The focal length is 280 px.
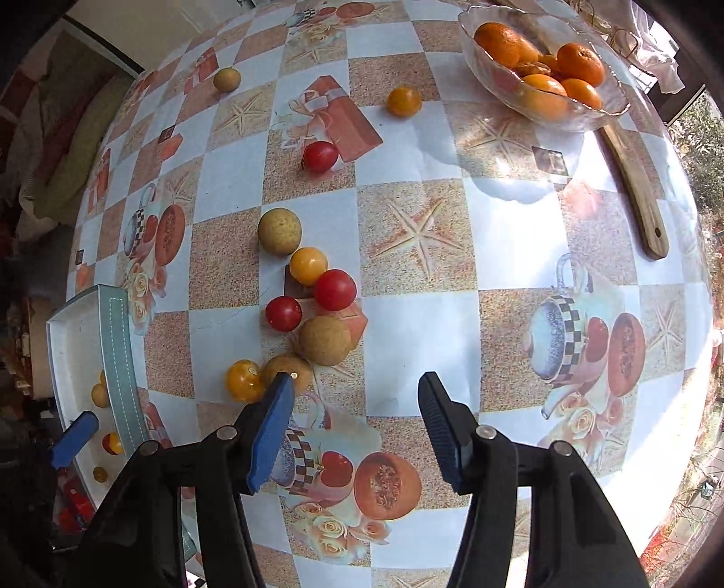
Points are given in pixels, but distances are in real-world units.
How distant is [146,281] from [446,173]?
9.63 inches

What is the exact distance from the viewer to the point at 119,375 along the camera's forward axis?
17.2 centimetres

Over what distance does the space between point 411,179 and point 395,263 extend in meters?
0.052

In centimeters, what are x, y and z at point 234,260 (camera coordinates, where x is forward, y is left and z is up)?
(17.0, 8.0, 3.2)

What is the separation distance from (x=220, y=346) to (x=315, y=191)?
118mm

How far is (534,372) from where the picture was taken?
128mm

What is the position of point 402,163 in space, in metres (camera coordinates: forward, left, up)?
(0.149, -0.028, 0.087)

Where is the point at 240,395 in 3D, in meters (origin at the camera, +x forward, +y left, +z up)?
(0.142, 0.064, -0.048)

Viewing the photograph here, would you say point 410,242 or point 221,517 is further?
point 410,242

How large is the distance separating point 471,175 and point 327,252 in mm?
96

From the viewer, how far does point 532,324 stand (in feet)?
0.424

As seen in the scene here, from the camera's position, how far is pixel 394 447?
14.3 cm

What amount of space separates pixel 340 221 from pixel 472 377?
11.4 centimetres

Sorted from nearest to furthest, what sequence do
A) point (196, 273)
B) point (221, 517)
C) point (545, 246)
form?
point (221, 517) < point (545, 246) < point (196, 273)

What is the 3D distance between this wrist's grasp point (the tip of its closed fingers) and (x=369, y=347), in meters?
0.026

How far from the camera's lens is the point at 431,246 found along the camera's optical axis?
0.474 ft

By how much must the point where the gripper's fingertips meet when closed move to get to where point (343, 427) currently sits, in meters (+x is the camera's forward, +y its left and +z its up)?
(0.020, 0.008, -0.031)

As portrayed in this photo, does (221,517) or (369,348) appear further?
(369,348)

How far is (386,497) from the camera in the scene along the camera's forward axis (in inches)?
5.58

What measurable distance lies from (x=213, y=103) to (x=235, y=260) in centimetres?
17.8

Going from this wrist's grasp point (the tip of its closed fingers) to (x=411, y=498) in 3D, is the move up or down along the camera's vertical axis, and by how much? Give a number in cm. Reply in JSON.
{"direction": "down", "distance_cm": 7.8}

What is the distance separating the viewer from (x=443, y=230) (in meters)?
0.143

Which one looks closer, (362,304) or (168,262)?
(362,304)

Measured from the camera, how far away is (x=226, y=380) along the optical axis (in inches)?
5.73

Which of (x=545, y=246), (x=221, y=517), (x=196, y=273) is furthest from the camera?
(x=196, y=273)

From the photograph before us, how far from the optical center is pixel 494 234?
0.446 feet

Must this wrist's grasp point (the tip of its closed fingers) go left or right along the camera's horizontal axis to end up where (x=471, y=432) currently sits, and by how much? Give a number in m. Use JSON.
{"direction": "right", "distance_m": 0.033}
